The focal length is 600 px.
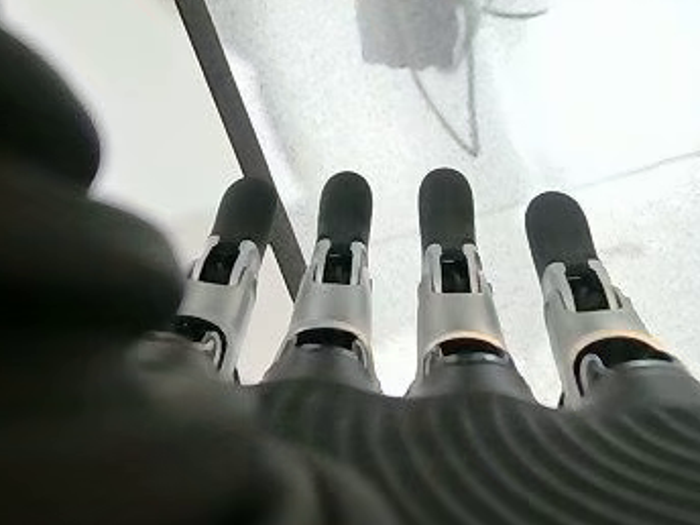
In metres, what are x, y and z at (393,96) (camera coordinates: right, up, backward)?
(0.041, 0.155, -0.550)

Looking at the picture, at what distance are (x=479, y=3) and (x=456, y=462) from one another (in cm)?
52.3

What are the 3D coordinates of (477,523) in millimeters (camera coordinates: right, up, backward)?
(12, -24, -58)

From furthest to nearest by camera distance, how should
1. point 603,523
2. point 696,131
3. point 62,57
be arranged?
point 696,131
point 62,57
point 603,523

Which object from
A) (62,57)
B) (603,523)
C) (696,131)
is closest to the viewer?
(603,523)

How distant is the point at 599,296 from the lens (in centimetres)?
10.0

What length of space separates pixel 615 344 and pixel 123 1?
0.460 m

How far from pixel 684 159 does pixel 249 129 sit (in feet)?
1.260

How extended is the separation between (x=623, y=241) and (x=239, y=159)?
349mm

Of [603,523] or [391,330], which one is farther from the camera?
[391,330]

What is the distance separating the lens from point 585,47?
1.628 ft

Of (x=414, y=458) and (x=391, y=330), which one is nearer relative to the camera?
(x=414, y=458)

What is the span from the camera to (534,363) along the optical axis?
1.995 feet

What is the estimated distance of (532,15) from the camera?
0.503 metres

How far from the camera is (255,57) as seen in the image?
564 mm

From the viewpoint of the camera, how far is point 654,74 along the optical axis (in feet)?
1.599

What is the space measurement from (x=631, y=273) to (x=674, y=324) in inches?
2.29

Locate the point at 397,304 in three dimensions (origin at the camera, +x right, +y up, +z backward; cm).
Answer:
(4.9, -4.1, -61.2)

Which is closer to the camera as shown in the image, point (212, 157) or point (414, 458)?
point (414, 458)

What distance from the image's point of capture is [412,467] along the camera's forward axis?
6.4cm

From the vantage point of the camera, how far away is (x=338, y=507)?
0.194 ft

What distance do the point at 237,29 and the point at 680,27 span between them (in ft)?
1.264

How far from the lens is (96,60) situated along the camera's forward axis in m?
0.401
